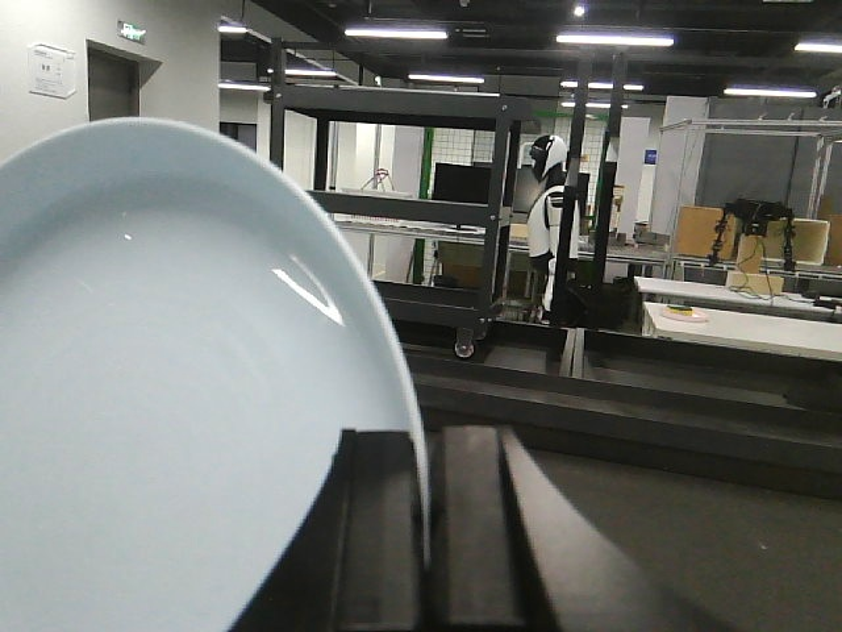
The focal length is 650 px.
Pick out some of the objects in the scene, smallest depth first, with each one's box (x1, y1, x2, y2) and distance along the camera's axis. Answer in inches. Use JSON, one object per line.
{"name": "black metal rack", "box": [271, 72, 532, 357], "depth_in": 71.8}
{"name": "white table", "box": [643, 303, 842, 361], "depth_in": 85.9}

